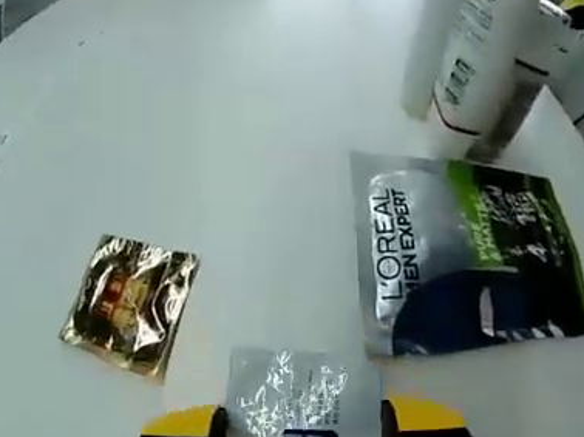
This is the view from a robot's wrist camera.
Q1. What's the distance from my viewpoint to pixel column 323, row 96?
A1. About 22.8 cm.

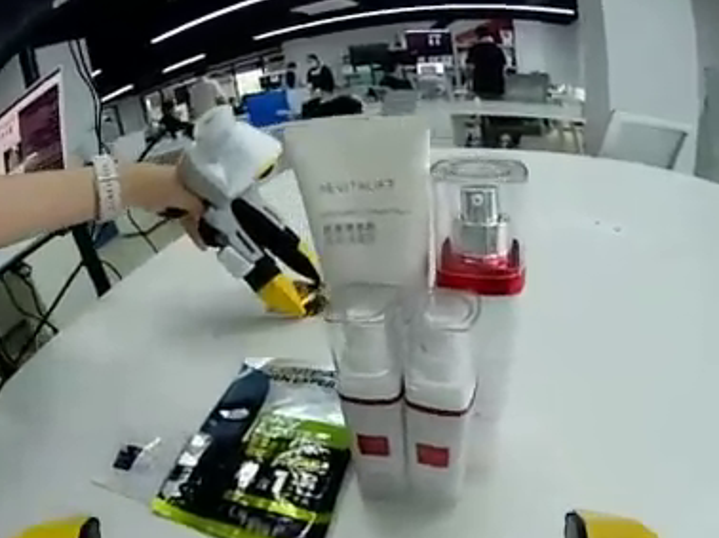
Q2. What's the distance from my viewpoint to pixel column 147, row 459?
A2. About 23.3 cm.

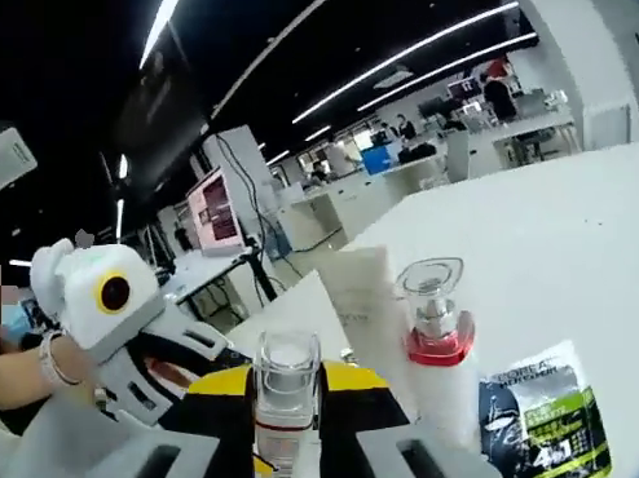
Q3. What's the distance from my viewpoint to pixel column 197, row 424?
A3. About 5.7 cm.

